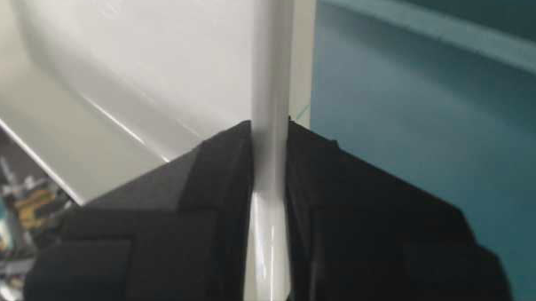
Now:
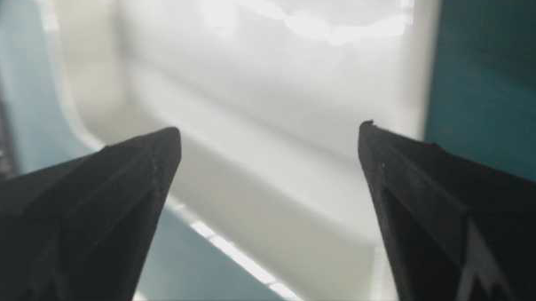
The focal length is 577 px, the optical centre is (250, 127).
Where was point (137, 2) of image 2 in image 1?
out of view
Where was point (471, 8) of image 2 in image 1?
out of view
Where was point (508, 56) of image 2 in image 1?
out of view
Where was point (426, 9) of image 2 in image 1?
out of view
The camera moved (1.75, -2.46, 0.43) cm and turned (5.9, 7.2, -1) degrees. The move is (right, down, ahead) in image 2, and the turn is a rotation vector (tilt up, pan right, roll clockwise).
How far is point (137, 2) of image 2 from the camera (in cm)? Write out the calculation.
In image 1: out of view, so can't triangulate
Depth by eye ≈ 35.1 cm
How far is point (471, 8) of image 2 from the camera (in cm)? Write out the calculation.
In image 1: out of view, so can't triangulate
Depth by eye ≈ 19.5 cm
